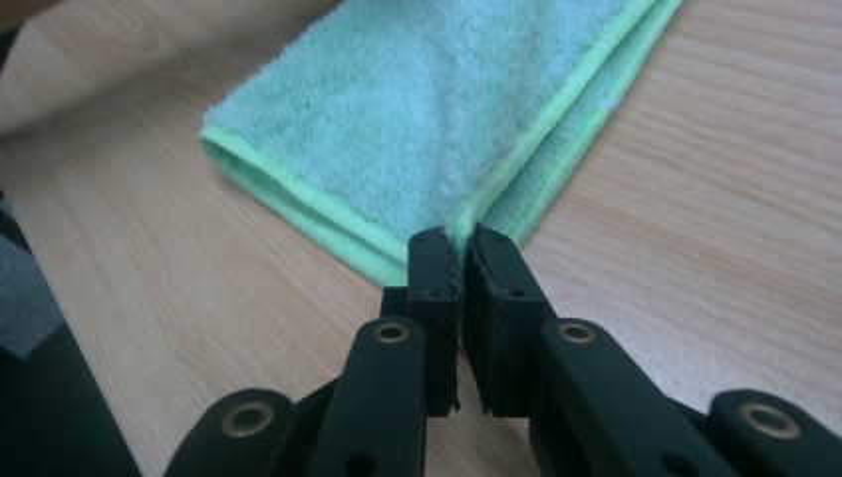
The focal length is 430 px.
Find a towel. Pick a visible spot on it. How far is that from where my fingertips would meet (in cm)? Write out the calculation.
Where the fingertips would meet: pixel (454, 263), depth ≈ 11.2 cm
Towel: pixel (416, 122), depth ≈ 15.0 cm
Ahead = object depth - fingertip depth = 15.0 - 11.2 = 3.8 cm
Right of the fingertips ≈ -1.0 cm
Down from the fingertips ≈ -4.7 cm
Distance = sqrt(ahead^2 + right^2 + down^2) = sqrt(3.8^2 + (-1.0)^2 + (-4.7)^2) = 6.1 cm
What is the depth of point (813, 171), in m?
0.11
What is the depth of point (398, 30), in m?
0.18
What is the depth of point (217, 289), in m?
0.14
